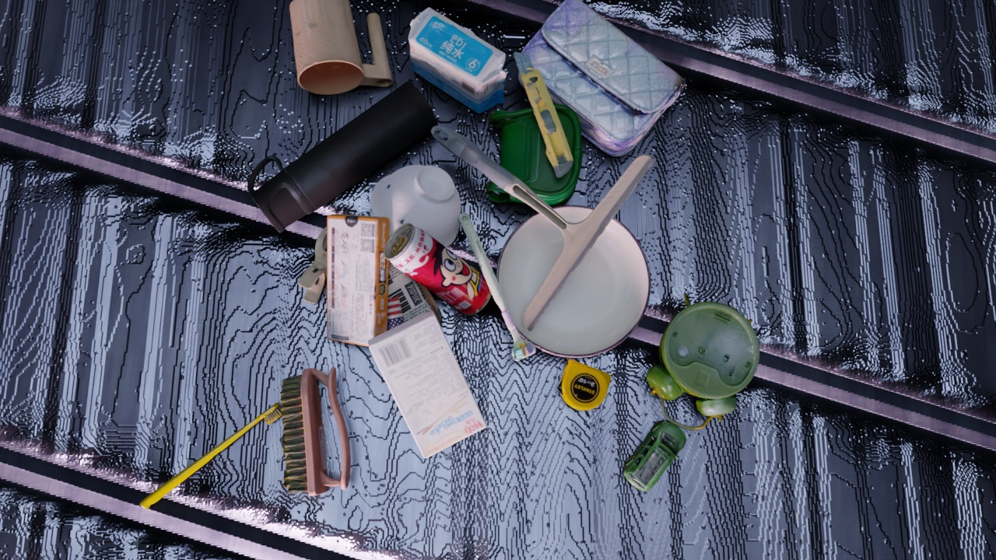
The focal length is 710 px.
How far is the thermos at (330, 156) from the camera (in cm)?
89.5
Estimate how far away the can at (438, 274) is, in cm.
84.6
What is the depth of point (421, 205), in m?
0.833
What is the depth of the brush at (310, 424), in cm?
83.4
